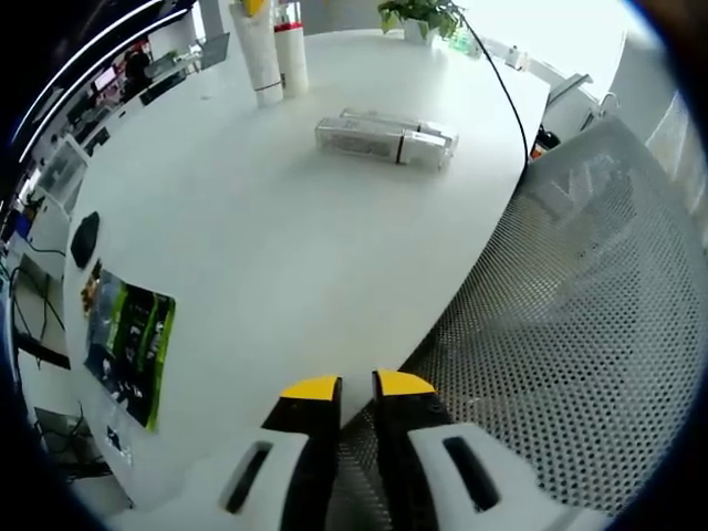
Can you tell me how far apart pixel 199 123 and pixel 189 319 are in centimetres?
34.3

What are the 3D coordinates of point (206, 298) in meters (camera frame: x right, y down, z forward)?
(-0.113, 0.024, 0.146)

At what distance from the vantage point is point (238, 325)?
138mm

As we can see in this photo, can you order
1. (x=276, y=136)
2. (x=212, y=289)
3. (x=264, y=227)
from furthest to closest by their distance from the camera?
(x=276, y=136)
(x=264, y=227)
(x=212, y=289)

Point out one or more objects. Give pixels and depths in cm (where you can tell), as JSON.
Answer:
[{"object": "round white table", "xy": [288, 256], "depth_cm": 16.2}, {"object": "taller tube", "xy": [263, 61]}, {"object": "shorter tube", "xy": [294, 56]}, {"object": "black cable", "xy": [505, 83]}, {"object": "black mouse", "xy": [84, 237]}, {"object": "green packet", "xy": [133, 341]}]

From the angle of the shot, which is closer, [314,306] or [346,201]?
[314,306]

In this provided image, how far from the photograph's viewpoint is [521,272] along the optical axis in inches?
5.89

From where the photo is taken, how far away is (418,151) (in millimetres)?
190

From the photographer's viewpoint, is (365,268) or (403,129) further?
(403,129)

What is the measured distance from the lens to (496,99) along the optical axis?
0.343 m

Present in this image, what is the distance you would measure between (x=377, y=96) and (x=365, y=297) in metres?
0.307

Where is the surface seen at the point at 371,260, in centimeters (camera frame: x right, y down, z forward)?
(0.9, -0.4, 16.2)

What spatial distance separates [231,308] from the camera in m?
0.143

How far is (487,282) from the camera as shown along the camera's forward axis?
0.522ft

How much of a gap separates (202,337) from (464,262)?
0.199m

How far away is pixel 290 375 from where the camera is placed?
0.127 meters

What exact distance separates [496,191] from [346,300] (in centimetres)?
18.4

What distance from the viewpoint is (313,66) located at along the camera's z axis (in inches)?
14.84
